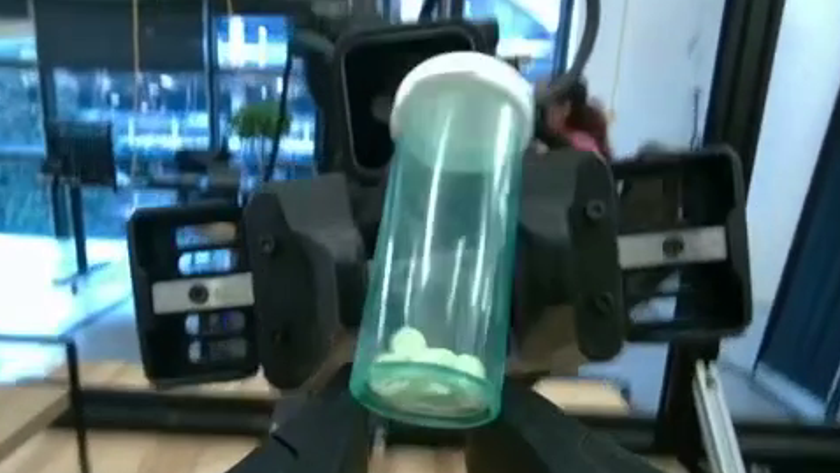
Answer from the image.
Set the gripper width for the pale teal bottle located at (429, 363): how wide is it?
23 millimetres.
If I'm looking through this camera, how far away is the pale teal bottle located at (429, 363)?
85 millimetres.
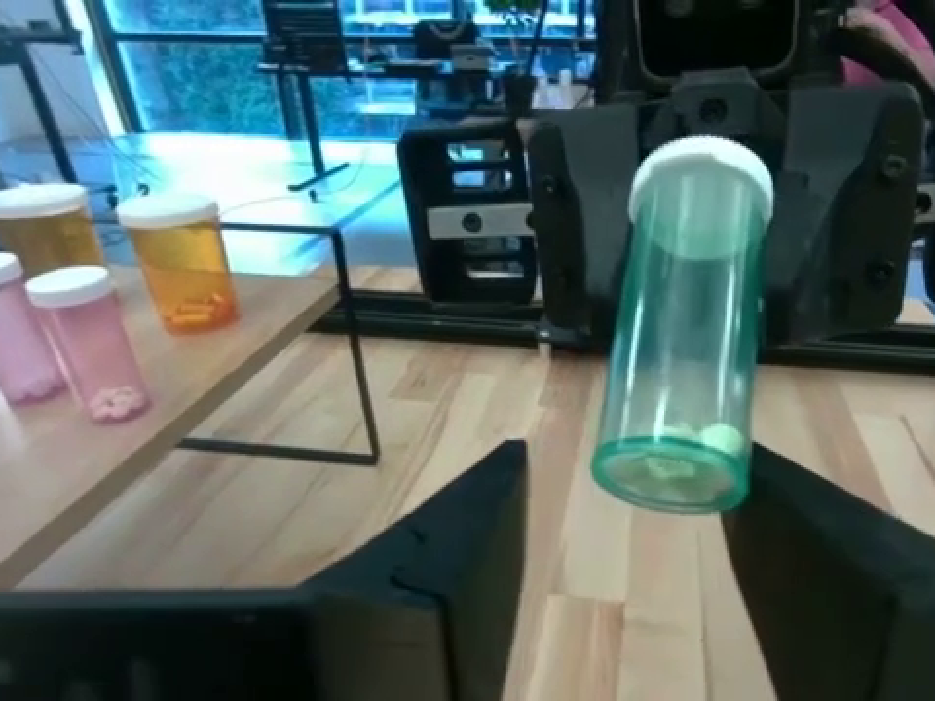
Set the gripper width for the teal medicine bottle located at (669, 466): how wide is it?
21 millimetres.
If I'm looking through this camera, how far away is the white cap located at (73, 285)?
240 millimetres.
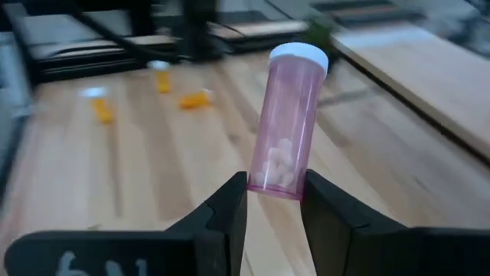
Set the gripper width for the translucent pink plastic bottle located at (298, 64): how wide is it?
23 millimetres.
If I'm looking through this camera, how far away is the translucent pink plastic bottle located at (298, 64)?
106 millimetres.
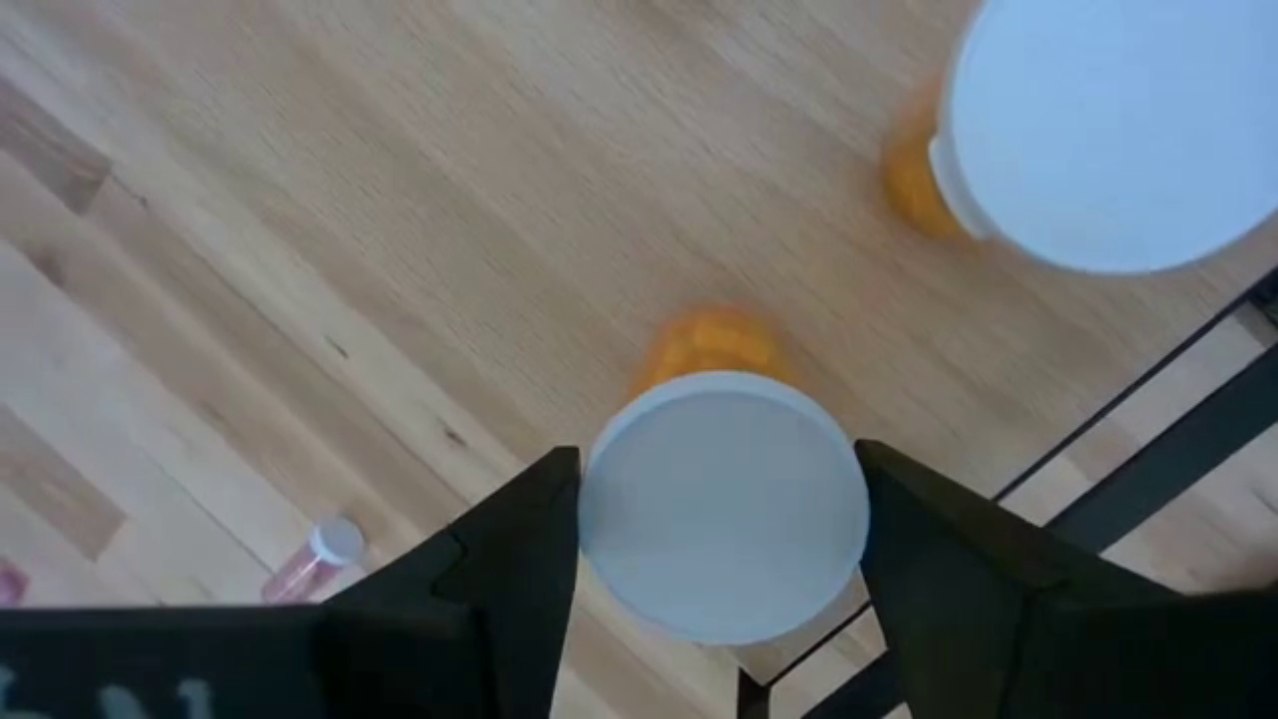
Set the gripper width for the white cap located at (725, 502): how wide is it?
42 millimetres.
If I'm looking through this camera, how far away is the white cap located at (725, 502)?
93 millimetres.
